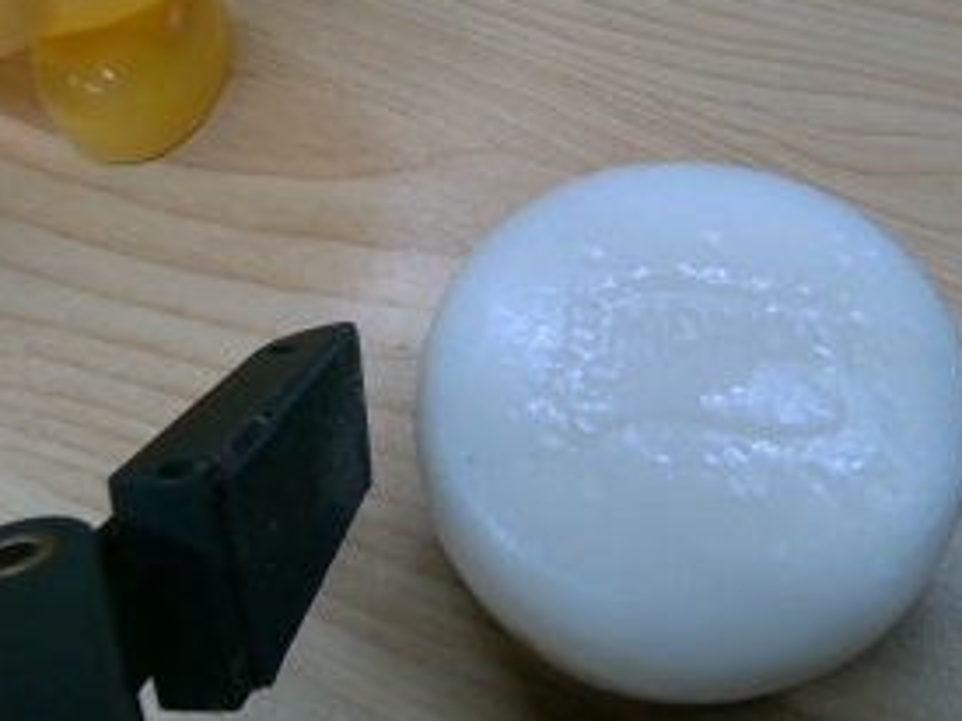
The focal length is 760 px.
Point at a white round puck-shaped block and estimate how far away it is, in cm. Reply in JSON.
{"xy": [697, 393], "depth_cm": 7.3}
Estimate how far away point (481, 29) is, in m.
0.160
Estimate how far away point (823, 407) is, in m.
0.073
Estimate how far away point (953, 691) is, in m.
0.102
